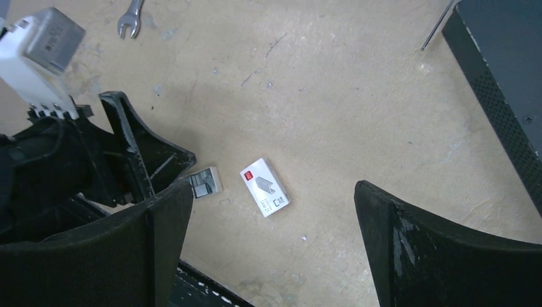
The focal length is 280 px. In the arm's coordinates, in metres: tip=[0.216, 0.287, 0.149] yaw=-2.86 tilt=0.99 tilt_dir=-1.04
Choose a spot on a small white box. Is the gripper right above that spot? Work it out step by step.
Small white box: at (258, 175)
Where the gripper would land: (322, 178)
Error right in the picture ≈ -0.062 m
Error up in the picture ≈ 0.004 m
Picture right, in the arm's axes = (cos(yaw), sin(yaw)) = (cos(-2.86), sin(-2.86)) = (-0.961, -0.278)
Picture up, in the arm's axes = (-sin(yaw), cos(yaw)) = (0.278, -0.961)
Move = error right * picture right + error up * picture up = -0.062 * (-0.961, -0.278) + 0.004 * (0.278, -0.961) = (0.061, 0.013) m
Goal = tip + move = (0.216, 0.287) + (0.061, 0.013) = (0.277, 0.300) m
Length of the move = sqrt(0.061^2 + 0.013^2) = 0.062 m
Lined up (within 0.02 m)? 0.062 >= 0.02, so no
